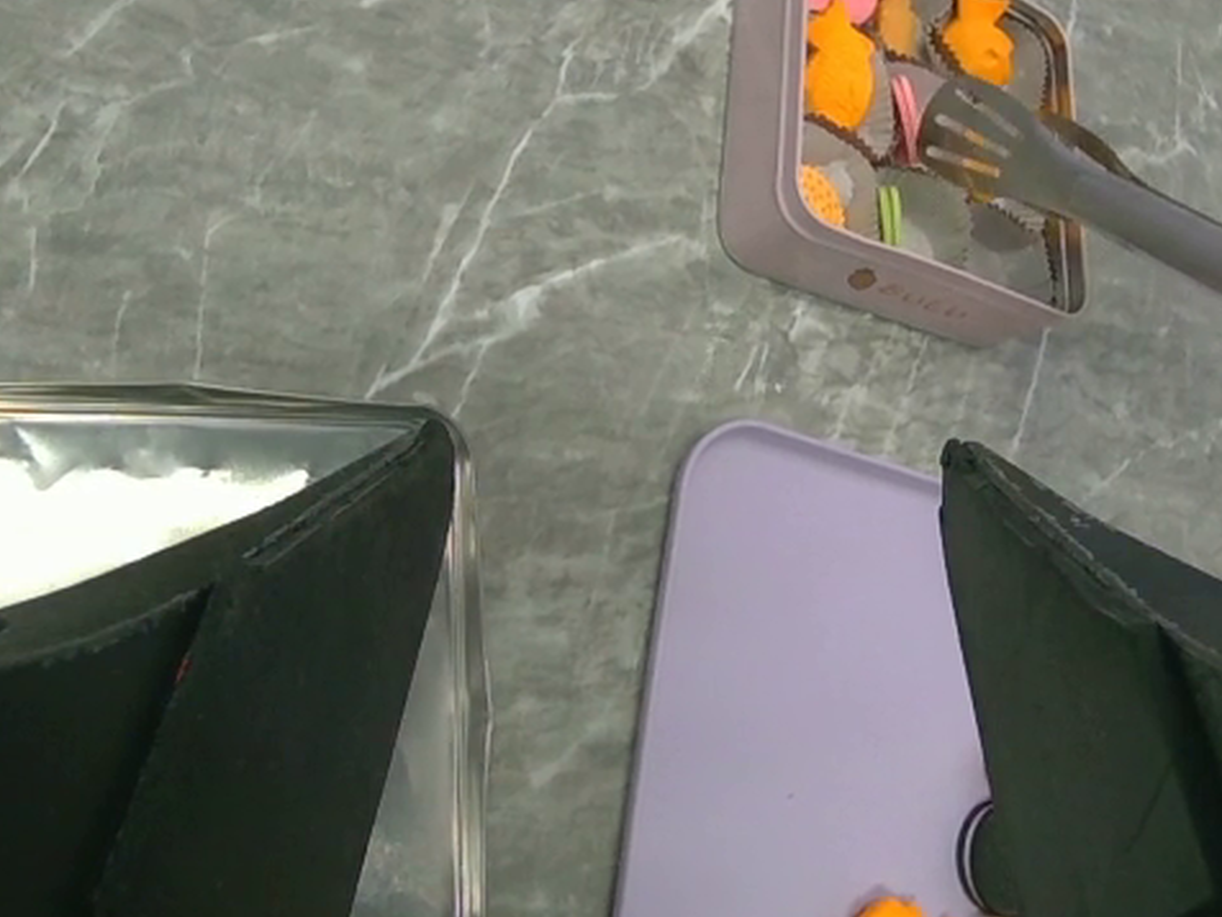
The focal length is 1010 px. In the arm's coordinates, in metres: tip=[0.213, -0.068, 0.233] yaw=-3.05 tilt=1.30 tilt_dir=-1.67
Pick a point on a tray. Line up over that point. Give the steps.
Tray: at (807, 766)
Going straight down, the gripper lands at: (327, 589)
Error right in the picture ≈ 0.192 m
Error up in the picture ≈ -0.055 m
Picture right, in the arm's axes = (cos(yaw), sin(yaw)) = (cos(-3.05), sin(-3.05)) = (-0.996, -0.091)
Picture up, in the arm's axes = (-sin(yaw), cos(yaw)) = (0.091, -0.996)
Move = error right · picture right + error up · picture up = 0.192 · (-0.996, -0.091) + (-0.055) · (0.091, -0.996) = (-0.196, 0.037) m
Goal = tip + move = (0.213, -0.068) + (-0.196, 0.037) = (0.017, -0.031) m
Distance to move = √((-0.196)² + 0.037²) = 0.199 m
Lined up before the move (within 0.02 m)? 0.199 ≥ 0.02, so no
